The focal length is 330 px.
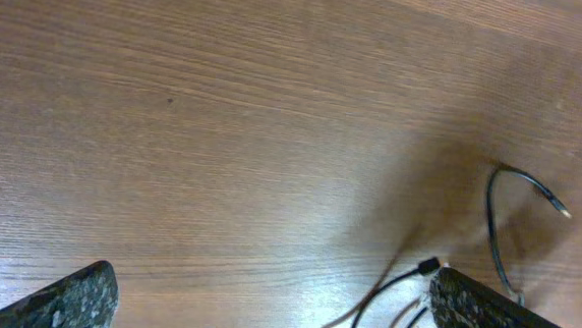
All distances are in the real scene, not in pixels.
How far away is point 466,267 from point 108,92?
411 millimetres

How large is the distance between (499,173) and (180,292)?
0.354 meters

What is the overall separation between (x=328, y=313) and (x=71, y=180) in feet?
0.902

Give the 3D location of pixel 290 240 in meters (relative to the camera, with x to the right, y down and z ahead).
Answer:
(-0.001, 0.073, 0.316)

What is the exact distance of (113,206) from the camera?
0.865 ft

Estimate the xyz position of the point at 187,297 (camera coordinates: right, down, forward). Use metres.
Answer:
(-0.096, 0.124, 0.302)

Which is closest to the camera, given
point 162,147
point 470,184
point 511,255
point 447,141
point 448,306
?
point 448,306

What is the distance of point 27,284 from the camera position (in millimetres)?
260

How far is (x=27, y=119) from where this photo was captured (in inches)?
9.15

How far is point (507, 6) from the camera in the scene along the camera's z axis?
12.46 inches

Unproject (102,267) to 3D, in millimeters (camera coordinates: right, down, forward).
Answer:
(-51, 28, 87)

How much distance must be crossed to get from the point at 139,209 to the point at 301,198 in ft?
0.462

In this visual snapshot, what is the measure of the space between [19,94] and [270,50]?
185mm

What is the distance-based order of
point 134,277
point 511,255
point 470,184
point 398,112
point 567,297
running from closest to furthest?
point 134,277 → point 398,112 → point 470,184 → point 511,255 → point 567,297

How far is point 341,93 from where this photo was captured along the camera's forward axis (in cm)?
29.3

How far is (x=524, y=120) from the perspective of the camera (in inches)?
14.11

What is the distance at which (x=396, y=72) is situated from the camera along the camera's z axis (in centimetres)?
30.3

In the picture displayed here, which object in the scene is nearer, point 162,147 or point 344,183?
point 162,147

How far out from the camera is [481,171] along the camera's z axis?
36.0cm

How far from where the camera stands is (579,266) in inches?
17.56

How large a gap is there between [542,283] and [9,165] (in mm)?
593

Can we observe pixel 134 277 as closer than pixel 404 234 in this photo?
Yes

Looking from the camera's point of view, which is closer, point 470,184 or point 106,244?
point 106,244
